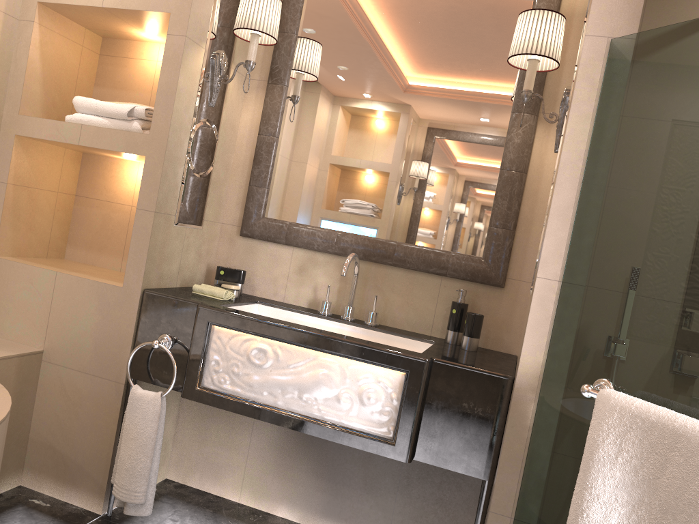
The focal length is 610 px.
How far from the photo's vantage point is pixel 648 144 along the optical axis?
3.88m

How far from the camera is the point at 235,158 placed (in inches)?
104

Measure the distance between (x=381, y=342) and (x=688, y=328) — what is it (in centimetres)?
231

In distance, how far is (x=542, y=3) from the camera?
2260 millimetres

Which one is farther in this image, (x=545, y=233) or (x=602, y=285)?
(x=602, y=285)

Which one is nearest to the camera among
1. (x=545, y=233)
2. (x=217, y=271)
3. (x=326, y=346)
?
(x=545, y=233)

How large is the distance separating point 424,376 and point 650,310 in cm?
244

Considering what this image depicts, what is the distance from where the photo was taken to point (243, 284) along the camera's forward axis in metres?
2.55

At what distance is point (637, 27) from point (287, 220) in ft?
4.88

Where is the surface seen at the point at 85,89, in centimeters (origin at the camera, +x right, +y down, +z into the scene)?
(-117, -77, 268)

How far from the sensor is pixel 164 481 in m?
2.60

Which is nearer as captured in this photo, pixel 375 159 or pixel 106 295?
pixel 106 295

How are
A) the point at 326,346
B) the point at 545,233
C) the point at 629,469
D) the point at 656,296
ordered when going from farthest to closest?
the point at 656,296
the point at 326,346
the point at 545,233
the point at 629,469

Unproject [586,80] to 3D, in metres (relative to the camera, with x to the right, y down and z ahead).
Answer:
(0.61, -0.46, 1.55)

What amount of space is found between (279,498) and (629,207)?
9.17 feet

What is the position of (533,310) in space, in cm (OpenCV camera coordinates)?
(48, 13, 158)

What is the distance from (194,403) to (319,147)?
1214 mm

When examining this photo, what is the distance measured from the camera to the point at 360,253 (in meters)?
2.44

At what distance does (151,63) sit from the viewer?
2.64 metres

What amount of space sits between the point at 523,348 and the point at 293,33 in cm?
168

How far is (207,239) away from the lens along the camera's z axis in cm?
257

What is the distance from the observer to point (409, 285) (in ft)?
7.95

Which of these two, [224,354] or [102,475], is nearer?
[224,354]
